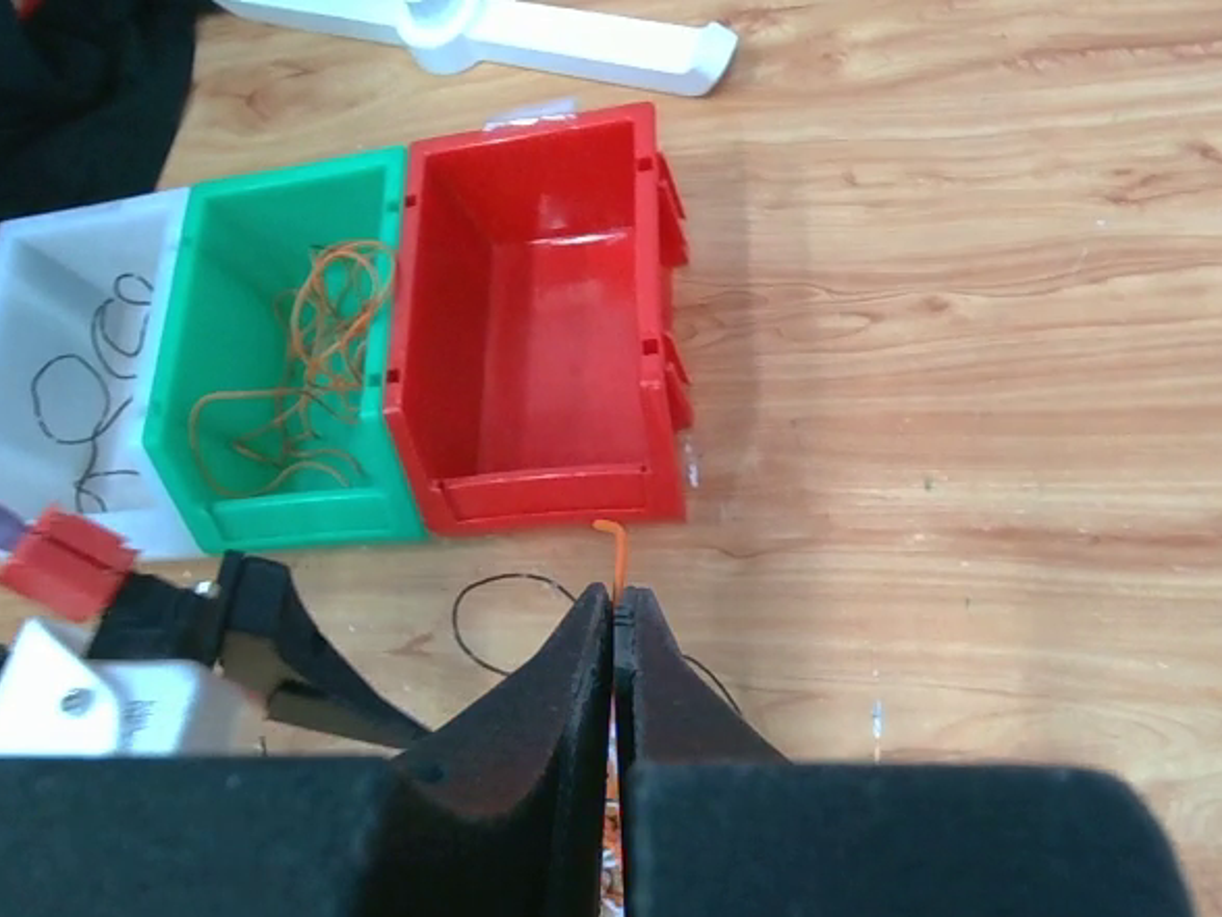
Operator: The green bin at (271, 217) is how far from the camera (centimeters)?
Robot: around 45.1 centimeters
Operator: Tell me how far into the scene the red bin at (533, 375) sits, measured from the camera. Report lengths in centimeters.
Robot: around 45.5 centimeters
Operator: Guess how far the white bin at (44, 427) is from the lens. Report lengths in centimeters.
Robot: around 47.6 centimeters
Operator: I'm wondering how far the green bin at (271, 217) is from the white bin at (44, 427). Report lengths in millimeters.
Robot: around 171 millimeters
